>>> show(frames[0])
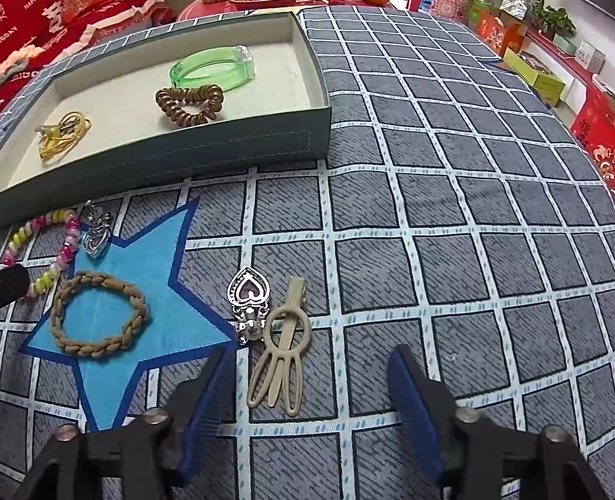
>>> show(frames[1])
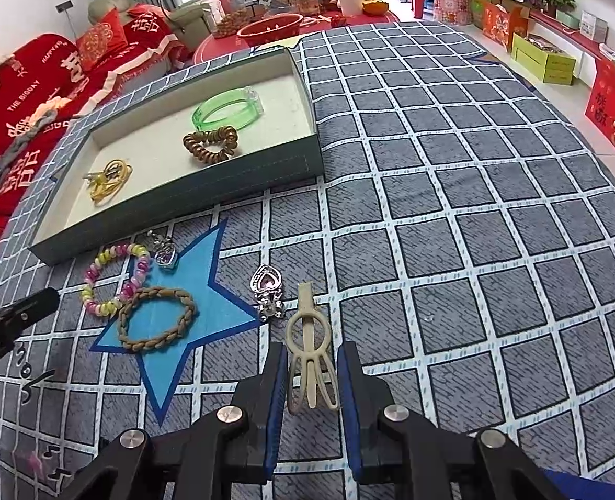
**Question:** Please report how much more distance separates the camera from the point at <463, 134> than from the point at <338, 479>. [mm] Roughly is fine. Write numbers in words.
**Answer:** one hundred thirteen millimetres

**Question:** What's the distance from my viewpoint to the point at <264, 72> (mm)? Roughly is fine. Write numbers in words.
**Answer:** three hundred forty-three millimetres

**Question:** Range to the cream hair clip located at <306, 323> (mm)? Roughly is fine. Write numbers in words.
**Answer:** one hundred thirty-three millimetres

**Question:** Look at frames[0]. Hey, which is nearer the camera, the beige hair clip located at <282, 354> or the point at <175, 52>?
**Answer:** the beige hair clip located at <282, 354>

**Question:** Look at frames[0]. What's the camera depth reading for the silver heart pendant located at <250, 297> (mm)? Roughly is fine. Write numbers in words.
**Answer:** one hundred thirty-four millimetres

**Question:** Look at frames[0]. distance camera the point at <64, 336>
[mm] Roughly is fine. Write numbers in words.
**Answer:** one hundred twenty millimetres

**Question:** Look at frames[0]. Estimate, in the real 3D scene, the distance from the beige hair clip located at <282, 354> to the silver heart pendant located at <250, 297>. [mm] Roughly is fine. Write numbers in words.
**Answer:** twenty-nine millimetres

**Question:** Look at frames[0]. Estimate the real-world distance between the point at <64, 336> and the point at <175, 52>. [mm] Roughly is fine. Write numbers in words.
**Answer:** two hundred ninety-seven millimetres

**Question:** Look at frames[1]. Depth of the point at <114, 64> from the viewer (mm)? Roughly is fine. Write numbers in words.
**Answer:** one thousand three hundred twenty-nine millimetres

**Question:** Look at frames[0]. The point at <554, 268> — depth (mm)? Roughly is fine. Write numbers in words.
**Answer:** one hundred forty-three millimetres

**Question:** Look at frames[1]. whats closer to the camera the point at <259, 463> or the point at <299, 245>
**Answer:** the point at <259, 463>

